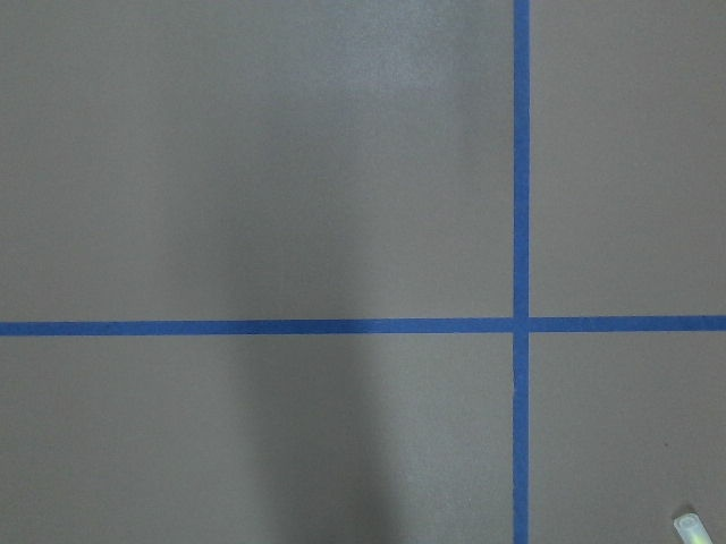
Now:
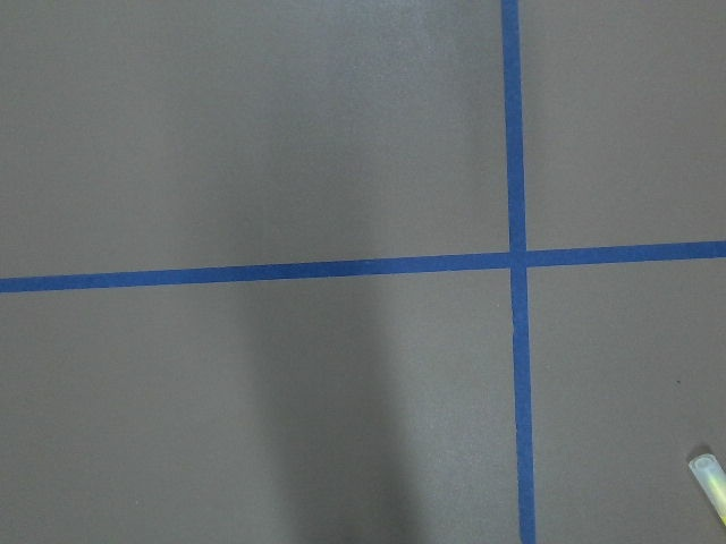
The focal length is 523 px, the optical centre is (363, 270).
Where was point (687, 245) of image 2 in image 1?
[679, 317]
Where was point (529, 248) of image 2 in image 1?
[531, 315]
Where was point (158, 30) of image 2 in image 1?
[180, 89]
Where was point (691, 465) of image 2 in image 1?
[675, 523]
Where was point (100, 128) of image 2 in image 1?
[118, 180]
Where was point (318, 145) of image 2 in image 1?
[332, 207]
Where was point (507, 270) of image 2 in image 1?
[510, 334]
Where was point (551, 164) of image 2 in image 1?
[554, 236]
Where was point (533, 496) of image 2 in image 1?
out of view
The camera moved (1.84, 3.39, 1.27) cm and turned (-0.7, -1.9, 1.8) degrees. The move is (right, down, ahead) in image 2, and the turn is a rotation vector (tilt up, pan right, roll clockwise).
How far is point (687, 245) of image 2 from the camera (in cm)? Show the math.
In image 1: (679, 317)
Lens distortion: small
Without the rotation = (679, 317) rotated by (0.7, 1.9, -1.8) degrees = (704, 301)
Parallax in y = 301 − 245 = 56 px
Pixels from centre = 301 − 270 = 31 px
Depth = (focal length × move down − pixels from centre × move ahead) / parallax = (523 × 3.39 − 31 × 1.27) / 56 = (1772.97 − 39.37) / 56 = 1733.6 / 56 = 31.0 cm
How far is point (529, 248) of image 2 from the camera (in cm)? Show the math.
In image 1: (531, 315)
Lens distortion: small
Without the rotation = (531, 315) rotated by (0.7, 1.9, -1.8) degrees = (551, 303)
Parallax in y = 303 − 248 = 55 px
Pixels from centre = 303 − 270 = 33 px
Depth = (focal length × move down − pixels from centre × move ahead) / parallax = (523 × 3.39 − 33 × 1.27) / 55 = (1772.97 − 41.91) / 55 = 1731.06 / 55 = 31.5 cm
